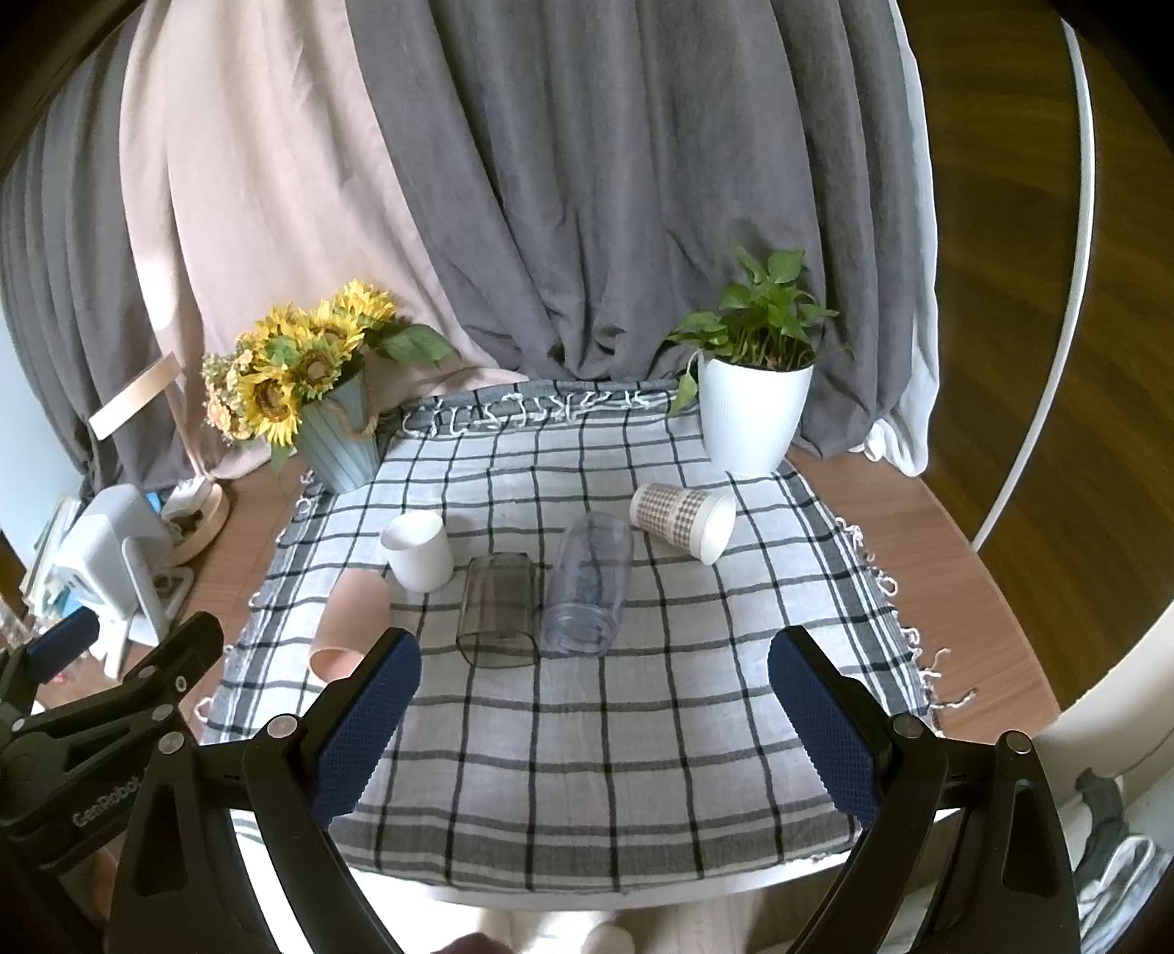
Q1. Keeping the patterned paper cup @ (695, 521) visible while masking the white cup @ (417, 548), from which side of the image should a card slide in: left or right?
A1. left

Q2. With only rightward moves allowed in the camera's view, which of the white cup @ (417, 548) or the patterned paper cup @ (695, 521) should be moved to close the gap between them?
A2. the white cup

